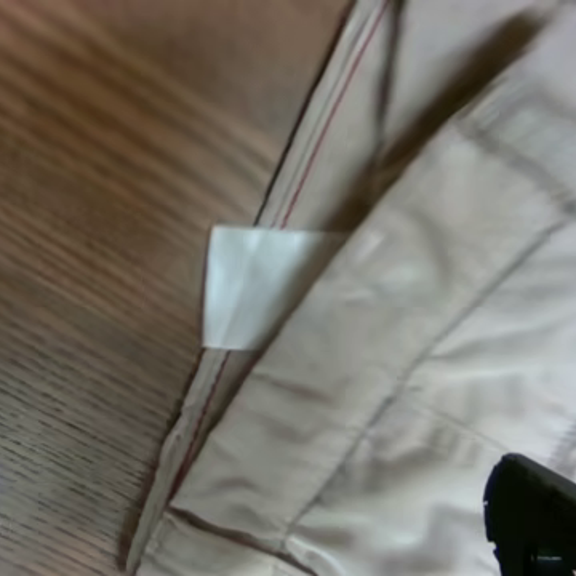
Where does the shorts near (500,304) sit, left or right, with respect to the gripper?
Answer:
Right, that's it.
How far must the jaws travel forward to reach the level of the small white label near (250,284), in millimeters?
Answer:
73 millimeters.
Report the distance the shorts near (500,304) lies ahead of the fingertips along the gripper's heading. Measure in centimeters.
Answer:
8.0 centimeters more.
